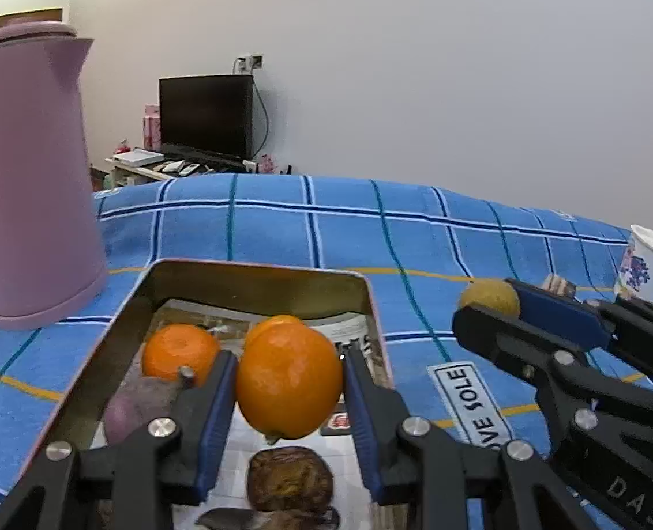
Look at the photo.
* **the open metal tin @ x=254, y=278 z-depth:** 23.6 cm
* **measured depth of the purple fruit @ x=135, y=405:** 11.9 cm
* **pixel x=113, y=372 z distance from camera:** 16.4 cm
